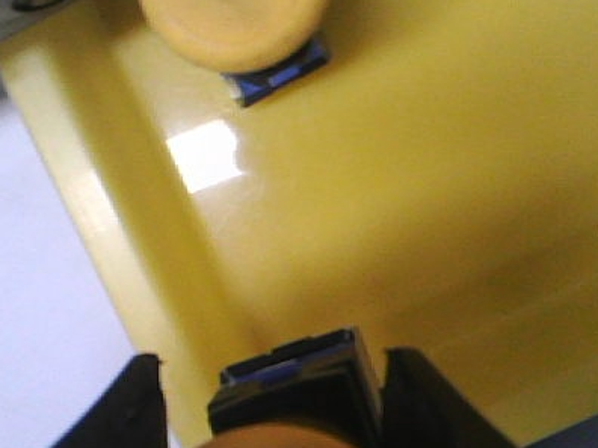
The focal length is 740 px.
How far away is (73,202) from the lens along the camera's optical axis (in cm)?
19.3

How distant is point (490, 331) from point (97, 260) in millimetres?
117

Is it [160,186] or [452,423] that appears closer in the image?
[452,423]

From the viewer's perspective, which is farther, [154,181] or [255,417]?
[154,181]

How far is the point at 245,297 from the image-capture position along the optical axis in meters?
0.224

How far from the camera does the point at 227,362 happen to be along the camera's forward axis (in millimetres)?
206

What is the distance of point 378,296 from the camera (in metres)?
0.225

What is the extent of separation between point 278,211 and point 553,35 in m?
0.095

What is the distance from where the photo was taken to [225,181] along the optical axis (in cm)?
22.3

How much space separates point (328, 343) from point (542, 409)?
0.098 metres

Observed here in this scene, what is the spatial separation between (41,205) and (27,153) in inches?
0.65

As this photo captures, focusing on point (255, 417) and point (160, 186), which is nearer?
point (255, 417)

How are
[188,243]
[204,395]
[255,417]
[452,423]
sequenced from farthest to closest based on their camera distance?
[188,243] → [204,395] → [255,417] → [452,423]

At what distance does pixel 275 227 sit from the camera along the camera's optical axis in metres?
0.224

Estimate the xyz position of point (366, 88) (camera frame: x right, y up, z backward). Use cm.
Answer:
(2.0, 4.0, -22.0)

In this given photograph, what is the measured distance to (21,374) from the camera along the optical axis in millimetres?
227

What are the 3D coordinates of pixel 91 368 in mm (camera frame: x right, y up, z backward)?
(-64, -44, -227)

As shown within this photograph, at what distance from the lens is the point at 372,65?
0.220 metres

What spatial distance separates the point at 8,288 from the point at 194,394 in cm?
7.4

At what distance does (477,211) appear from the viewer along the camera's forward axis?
223 mm

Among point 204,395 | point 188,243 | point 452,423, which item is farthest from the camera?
point 188,243

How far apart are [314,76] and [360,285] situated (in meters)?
0.064

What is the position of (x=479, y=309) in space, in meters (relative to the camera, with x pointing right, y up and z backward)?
(0.054, -0.026, -0.226)
